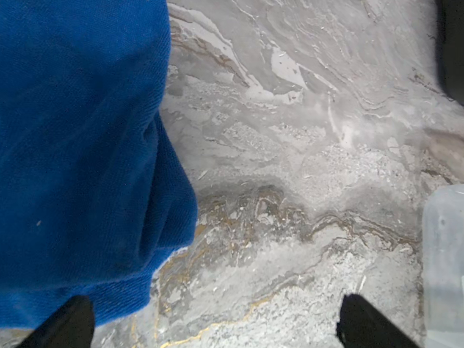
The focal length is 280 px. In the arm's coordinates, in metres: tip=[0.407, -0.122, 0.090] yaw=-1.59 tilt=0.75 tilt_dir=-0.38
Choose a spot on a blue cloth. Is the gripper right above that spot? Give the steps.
Blue cloth: at (6, 196)
Where the gripper would land: (178, 275)
Error right in the picture ~ -0.087 m
Error up in the picture ~ 0.040 m
Picture right, in the arm's axes = (cos(yaw), sin(yaw)) = (cos(-1.59), sin(-1.59)) = (-0.019, -1.000)
Picture up, in the arm's axes = (-sin(yaw), cos(yaw)) = (1.000, -0.019)
Move = error right * picture right + error up * picture up = -0.087 * (-0.019, -1.000) + 0.040 * (1.000, -0.019) = (0.042, 0.086) m
New position = tip + move = (0.407, -0.122) + (0.042, 0.086) = (0.449, -0.036) m
Length of the move = sqrt(0.042**2 + 0.086**2) = 0.096 m
Lined up (within 0.02 m)? 0.096 >= 0.02, so no
